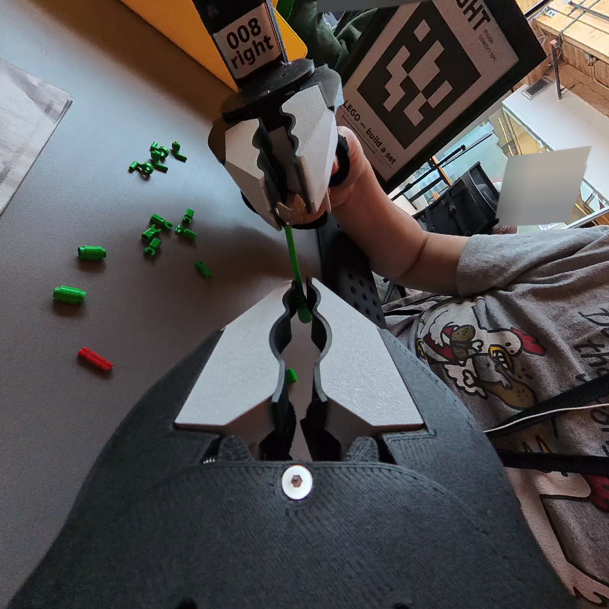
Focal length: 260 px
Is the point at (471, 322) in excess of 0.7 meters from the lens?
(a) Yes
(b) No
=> (b) No
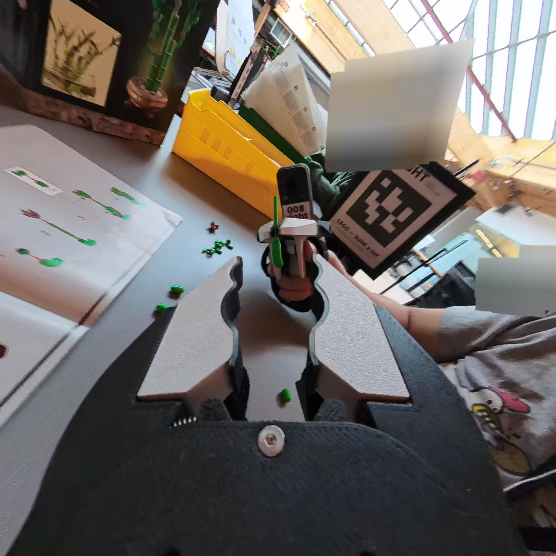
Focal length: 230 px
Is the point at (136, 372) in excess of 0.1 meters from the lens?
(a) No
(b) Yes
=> (a) No
